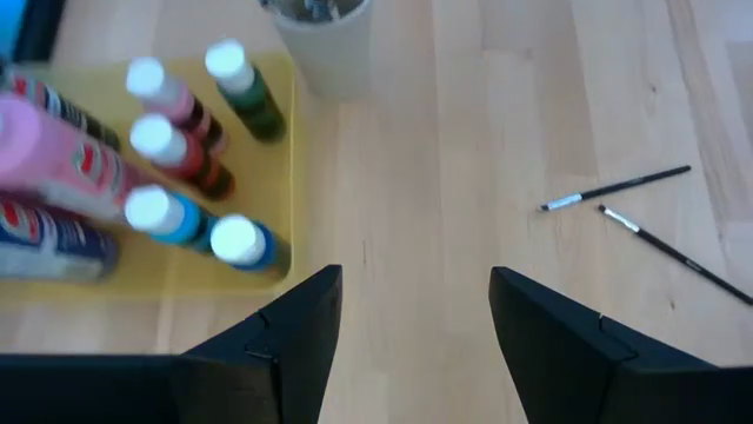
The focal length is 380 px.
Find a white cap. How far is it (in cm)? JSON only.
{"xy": [228, 66], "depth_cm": 25.3}
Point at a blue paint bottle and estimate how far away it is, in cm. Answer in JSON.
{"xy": [162, 213], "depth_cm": 22.9}
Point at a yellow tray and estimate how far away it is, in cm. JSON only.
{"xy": [160, 270], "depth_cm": 32.0}
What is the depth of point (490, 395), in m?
0.293
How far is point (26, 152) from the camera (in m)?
0.201
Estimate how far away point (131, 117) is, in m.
0.355
